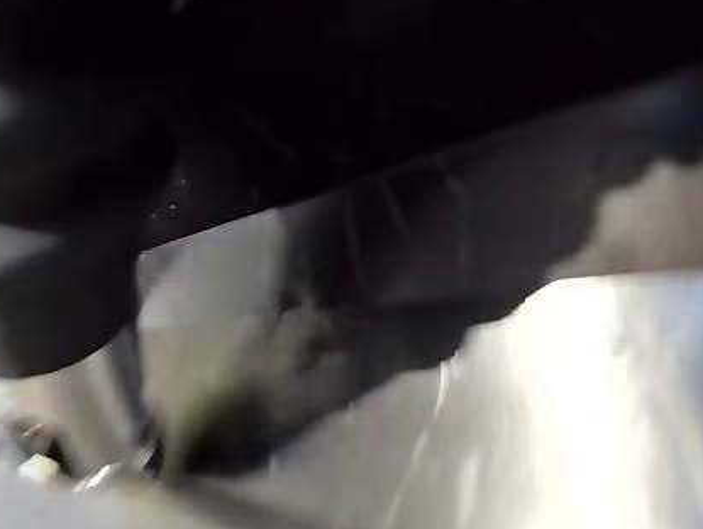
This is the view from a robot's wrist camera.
What's the depth of point (363, 424) in this frame?
0.074m
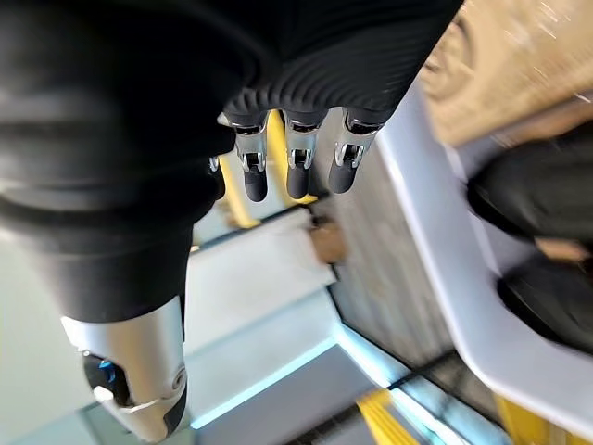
What's the depth of point (491, 120) in this frame?
0.275m
